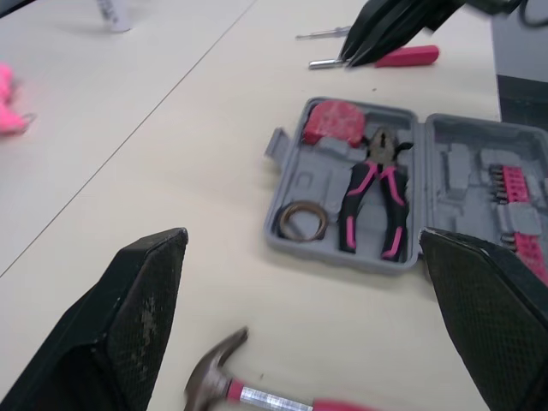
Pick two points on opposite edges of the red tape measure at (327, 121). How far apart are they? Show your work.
Actual size ≈ 5.8 cm
Edge pixels: (307, 120), (364, 125)
Apparent size = √((364 − 307)² + (125 − 120)²) = 57 px
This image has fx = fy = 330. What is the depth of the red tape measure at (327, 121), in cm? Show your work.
Depth = focal length × actual size ÷ apparent size = 330 × 5.8 ÷ 57 = 33.6 cm
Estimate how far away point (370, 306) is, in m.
0.245
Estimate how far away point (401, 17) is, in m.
0.203
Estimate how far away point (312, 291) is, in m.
0.252
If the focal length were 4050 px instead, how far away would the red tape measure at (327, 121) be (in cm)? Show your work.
Depth = focal length × actual size ÷ apparent size = 4050 × 5.8 ÷ 57 = 412.1 cm
